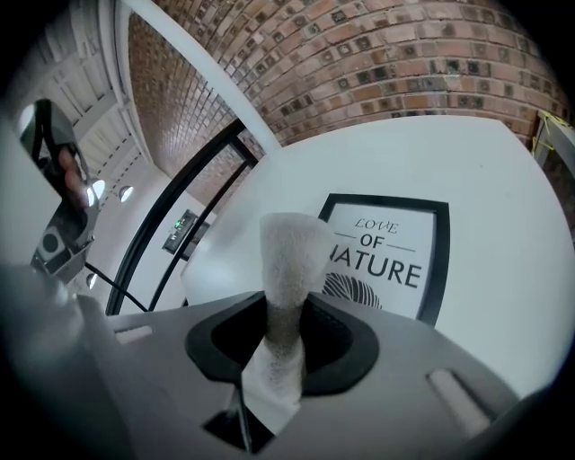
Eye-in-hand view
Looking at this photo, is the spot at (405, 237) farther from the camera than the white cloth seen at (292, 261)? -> Yes.
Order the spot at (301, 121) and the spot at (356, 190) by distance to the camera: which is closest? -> The spot at (356, 190).
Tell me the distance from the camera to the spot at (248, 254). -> 10.1 inches.
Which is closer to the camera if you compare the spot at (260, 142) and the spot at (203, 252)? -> The spot at (203, 252).
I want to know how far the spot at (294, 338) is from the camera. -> 3.5 inches.
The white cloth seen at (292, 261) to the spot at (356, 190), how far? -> 6.8 inches.
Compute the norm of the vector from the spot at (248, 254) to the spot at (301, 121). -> 28.9 inches.
